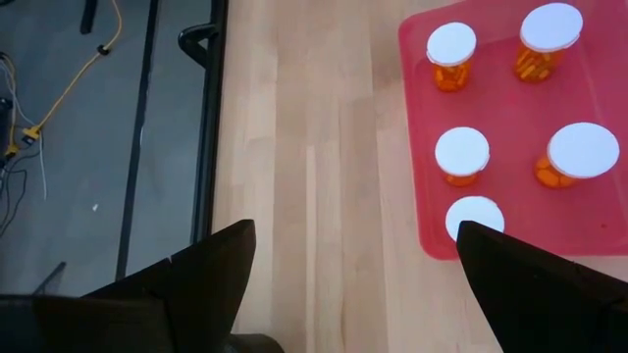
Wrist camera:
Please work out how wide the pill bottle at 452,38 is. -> 4 centimeters
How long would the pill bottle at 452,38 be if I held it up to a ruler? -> 7 centimeters
